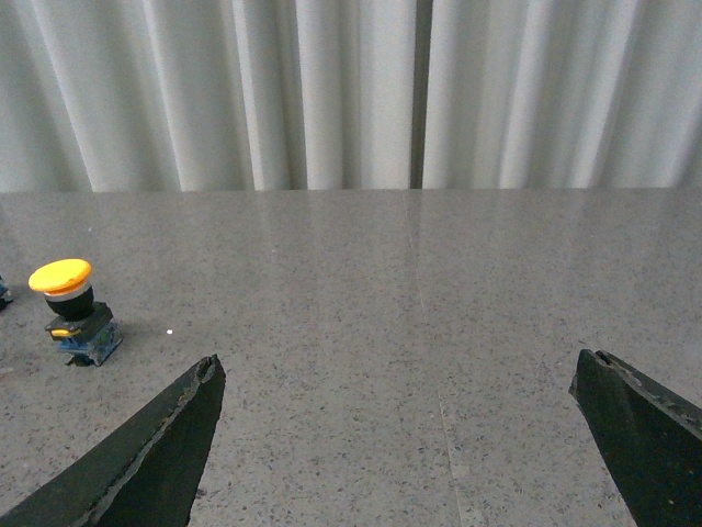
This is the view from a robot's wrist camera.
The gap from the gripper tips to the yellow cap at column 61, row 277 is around 0.289 meters.
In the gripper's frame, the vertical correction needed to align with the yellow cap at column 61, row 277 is 0.085 meters down.
